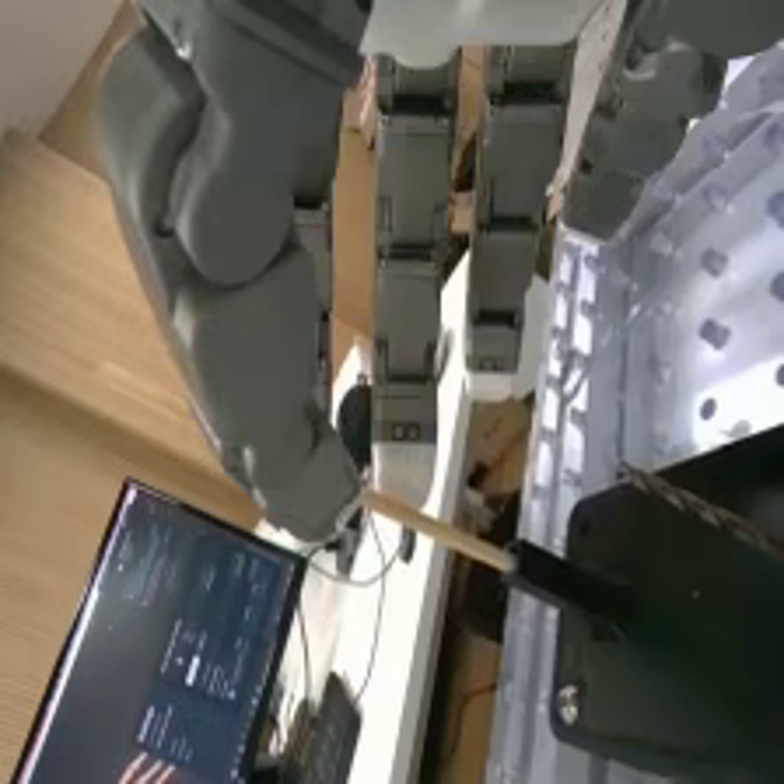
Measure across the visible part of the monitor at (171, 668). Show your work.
Real size ~ 32.2 cm
Edges: (72, 631), (269, 705)
Apparent size = sqrt((269 - 72)**2 + (705 - 631)**2) = 210 px
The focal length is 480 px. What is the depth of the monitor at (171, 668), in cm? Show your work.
Depth = focal length * real size / apparent size = 480 * 32.2 / 210 = 73.6 cm
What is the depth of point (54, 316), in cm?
228.0
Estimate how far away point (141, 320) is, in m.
2.394
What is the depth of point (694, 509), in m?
0.094
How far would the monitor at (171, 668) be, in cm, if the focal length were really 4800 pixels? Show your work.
Depth = focal length * real size / apparent size = 4800 * 32.2 / 210 = 736.0 cm
